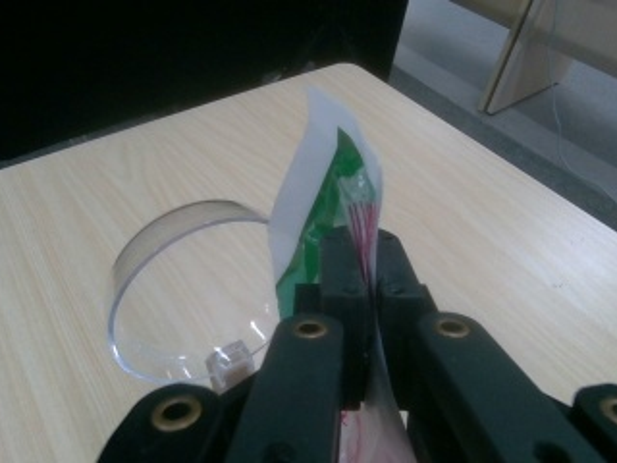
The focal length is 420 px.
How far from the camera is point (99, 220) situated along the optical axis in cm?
37.8

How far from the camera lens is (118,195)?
400mm

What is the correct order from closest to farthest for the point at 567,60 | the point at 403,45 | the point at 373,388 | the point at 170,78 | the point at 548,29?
the point at 373,388 → the point at 170,78 → the point at 548,29 → the point at 567,60 → the point at 403,45

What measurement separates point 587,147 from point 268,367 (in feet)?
6.433

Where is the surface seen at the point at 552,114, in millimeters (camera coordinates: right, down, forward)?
(1053, -504, 1783)

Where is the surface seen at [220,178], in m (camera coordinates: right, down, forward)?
(-0.088, -0.053, 0.425)

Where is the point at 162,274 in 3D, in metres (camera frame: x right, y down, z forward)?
(-0.119, 0.035, 0.343)

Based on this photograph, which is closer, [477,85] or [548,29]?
[548,29]

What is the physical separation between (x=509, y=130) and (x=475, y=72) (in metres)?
0.459

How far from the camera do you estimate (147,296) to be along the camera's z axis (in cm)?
32.9

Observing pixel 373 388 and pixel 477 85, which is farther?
pixel 477 85

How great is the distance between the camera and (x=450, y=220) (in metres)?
0.406

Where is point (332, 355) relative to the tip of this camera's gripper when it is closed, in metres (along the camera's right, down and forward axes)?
(-0.007, 0.012, -0.048)

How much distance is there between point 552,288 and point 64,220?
1.425 ft

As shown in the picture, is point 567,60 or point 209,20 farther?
point 567,60

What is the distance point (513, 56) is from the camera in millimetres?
1566

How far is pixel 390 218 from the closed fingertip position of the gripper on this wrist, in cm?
29.9

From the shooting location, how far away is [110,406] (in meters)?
0.274

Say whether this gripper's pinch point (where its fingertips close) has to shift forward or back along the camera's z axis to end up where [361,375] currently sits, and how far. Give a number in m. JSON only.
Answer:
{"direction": "back", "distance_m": 0.033}

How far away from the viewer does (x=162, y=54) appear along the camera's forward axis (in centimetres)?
86.0

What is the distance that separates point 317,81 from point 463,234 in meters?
0.295

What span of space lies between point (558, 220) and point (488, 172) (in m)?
0.087

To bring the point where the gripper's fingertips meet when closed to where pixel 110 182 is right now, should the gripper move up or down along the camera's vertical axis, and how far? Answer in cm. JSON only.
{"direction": "up", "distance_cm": 5.5}

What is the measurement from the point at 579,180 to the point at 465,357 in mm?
1746

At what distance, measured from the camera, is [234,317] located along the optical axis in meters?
0.322

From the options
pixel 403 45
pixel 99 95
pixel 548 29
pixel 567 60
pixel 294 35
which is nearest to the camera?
pixel 99 95

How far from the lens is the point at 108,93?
84.2 centimetres
